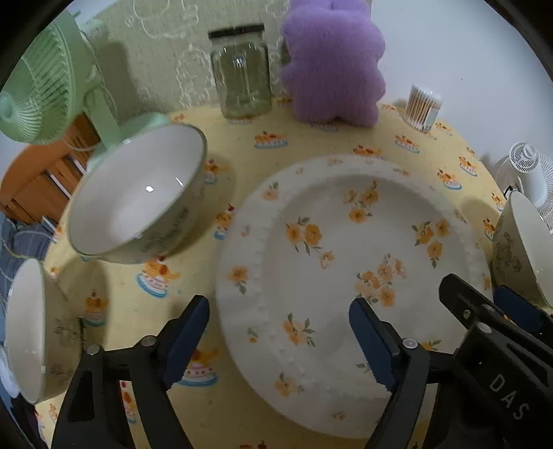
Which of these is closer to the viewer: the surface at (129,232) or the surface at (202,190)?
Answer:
the surface at (202,190)
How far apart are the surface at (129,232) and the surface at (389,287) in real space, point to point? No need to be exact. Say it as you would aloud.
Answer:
two hundred seventeen millimetres
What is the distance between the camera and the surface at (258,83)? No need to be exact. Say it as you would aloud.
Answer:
two hundred seventeen millimetres
